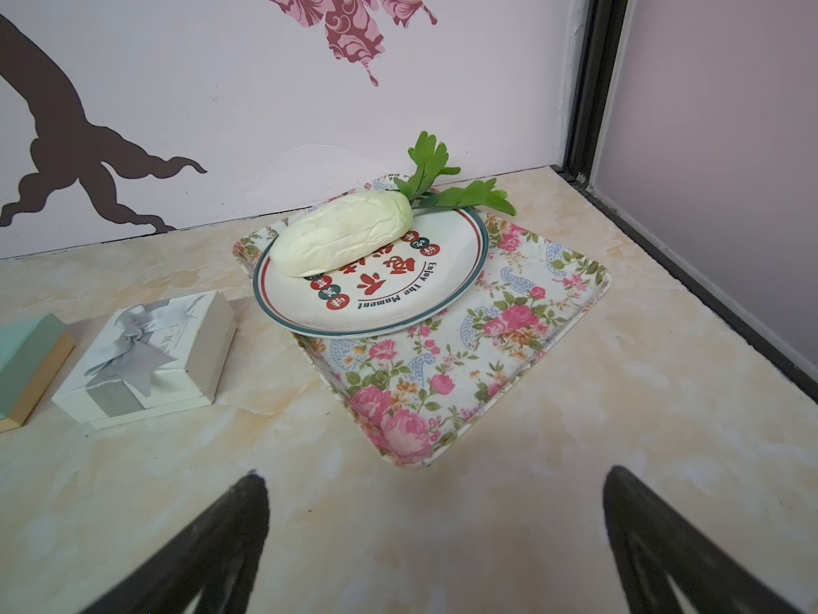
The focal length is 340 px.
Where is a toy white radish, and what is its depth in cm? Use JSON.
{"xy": [340, 233], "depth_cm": 29.4}
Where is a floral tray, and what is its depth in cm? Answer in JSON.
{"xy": [418, 380], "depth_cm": 23.2}
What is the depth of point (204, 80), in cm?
36.0
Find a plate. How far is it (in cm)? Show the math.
Pixel: (388, 290)
Edges: (258, 302), (487, 254)
Size in pixels = √((487 - 258)² + (302 - 254)²) = 234 px
True size ≈ 18.5 cm
Distance from the camera = focal length · true size / size in pixels = 340 · 18.5 / 234 = 26.9 cm
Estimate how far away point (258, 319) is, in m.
0.292
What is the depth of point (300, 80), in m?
0.376
